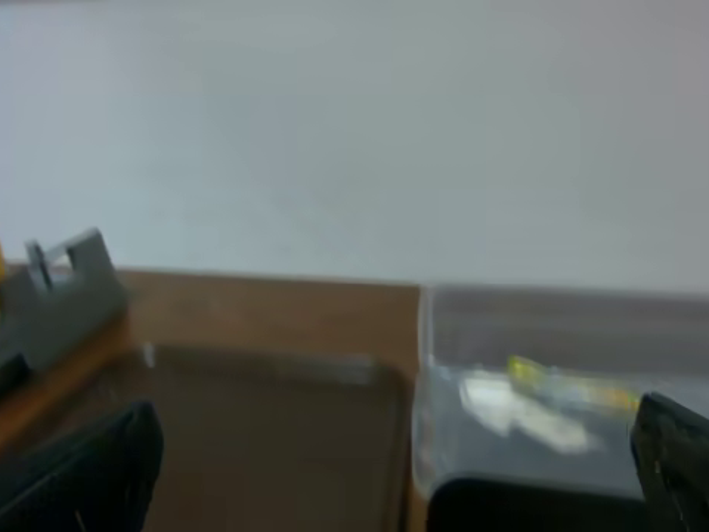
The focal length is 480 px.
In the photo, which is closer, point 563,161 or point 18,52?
point 563,161

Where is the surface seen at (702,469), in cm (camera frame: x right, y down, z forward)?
(5.2, 3.0, 6.8)

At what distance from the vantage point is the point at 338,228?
0.633 metres

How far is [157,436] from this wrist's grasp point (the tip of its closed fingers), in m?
0.047

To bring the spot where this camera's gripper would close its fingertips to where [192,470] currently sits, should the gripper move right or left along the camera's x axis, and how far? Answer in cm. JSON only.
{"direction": "left", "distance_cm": 12.3}

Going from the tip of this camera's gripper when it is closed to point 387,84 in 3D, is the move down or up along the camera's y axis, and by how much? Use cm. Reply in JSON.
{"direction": "up", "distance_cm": 24.6}

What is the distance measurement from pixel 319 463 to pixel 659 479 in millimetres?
309

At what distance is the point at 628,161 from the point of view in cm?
53.2

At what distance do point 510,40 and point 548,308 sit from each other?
30.7cm

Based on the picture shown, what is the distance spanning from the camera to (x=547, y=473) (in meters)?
0.323

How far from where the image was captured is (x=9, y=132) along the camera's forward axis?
2.224 ft

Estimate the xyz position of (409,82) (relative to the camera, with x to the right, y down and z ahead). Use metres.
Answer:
(0.065, -0.213, 0.550)

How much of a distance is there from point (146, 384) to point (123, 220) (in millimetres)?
322

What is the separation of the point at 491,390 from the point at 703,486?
12.66 inches

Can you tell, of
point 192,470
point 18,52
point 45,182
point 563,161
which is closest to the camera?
point 192,470

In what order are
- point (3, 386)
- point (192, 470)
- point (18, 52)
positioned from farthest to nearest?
point (18, 52), point (3, 386), point (192, 470)

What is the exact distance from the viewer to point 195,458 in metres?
0.368

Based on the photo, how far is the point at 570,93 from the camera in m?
0.519

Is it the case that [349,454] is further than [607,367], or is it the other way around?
[607,367]

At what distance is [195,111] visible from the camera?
0.614m

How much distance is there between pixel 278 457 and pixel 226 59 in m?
0.459

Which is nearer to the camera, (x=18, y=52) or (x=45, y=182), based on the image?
(x=18, y=52)

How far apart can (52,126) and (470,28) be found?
1.815 feet

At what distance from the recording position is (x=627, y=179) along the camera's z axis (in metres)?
0.539

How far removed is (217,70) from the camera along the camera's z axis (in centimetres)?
59.0

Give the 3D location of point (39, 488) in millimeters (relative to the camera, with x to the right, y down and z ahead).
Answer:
(-45, 32, 71)

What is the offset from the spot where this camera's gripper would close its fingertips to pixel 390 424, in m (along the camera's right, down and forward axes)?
(0.024, 0.096, 0.298)
